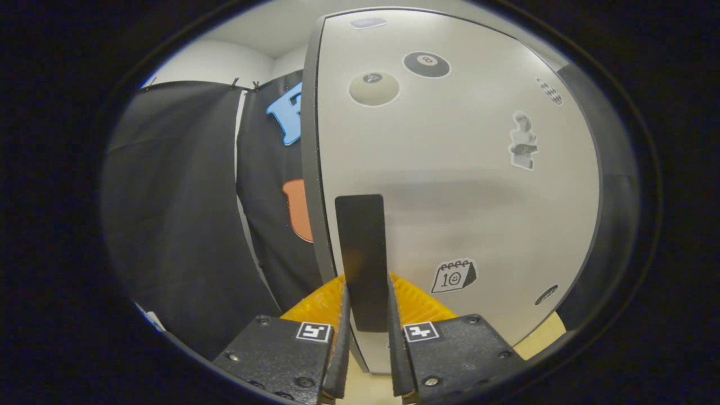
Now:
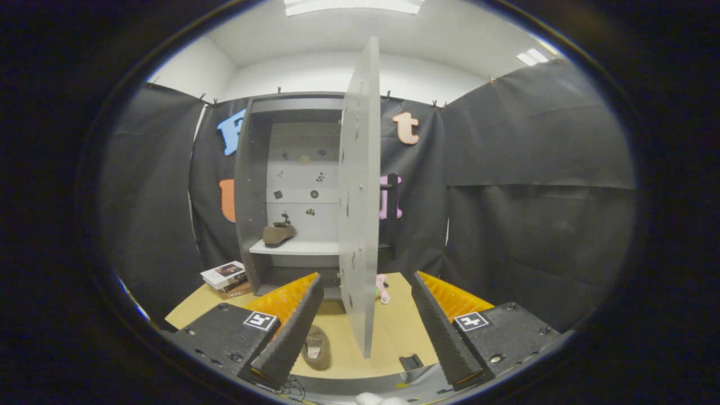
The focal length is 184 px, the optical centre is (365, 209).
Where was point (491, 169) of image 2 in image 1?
out of view
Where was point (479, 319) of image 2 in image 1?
on the gripper
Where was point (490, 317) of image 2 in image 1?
on the gripper
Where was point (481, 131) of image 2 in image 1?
out of view
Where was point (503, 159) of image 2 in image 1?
out of view
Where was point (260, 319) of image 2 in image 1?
on the gripper
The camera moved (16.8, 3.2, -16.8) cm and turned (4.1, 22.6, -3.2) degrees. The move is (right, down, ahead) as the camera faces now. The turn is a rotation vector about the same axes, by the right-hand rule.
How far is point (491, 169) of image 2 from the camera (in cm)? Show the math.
Same point in image 1: out of view, so can't triangulate
Depth ≈ 40.0 cm
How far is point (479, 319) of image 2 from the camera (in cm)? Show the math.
Same point in image 1: it moves with the camera, so can't triangulate
Depth ≈ 5.7 cm
